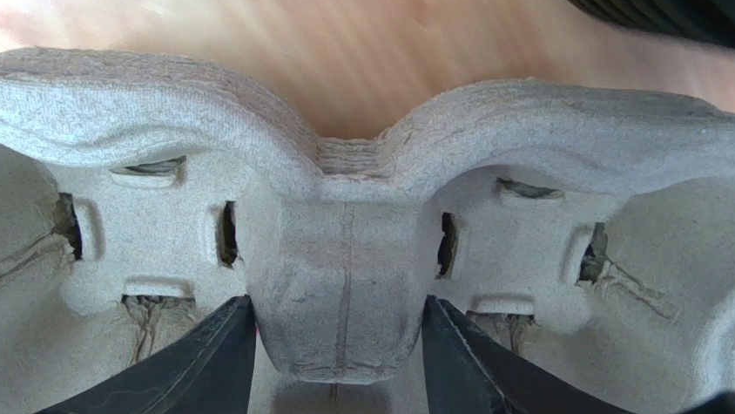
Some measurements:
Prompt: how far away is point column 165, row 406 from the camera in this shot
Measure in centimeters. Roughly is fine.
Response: about 8 centimeters

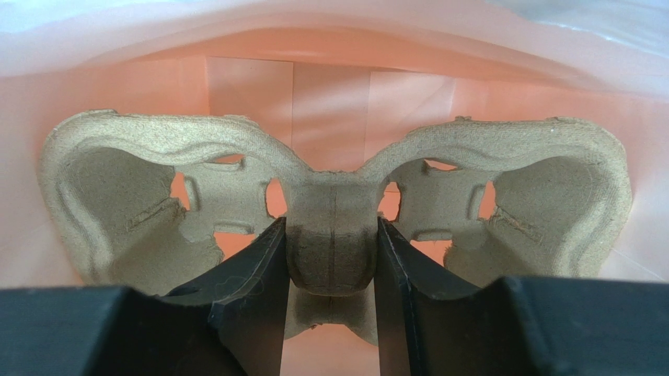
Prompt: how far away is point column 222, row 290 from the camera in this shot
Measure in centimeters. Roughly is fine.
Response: about 7 centimeters

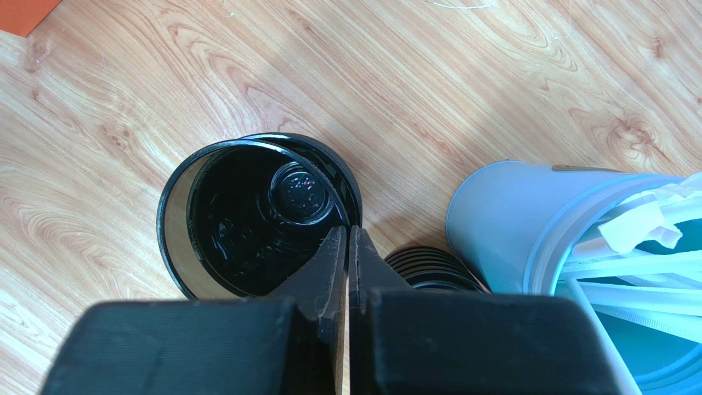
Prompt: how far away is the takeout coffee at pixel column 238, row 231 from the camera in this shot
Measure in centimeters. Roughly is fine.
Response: about 21 centimeters

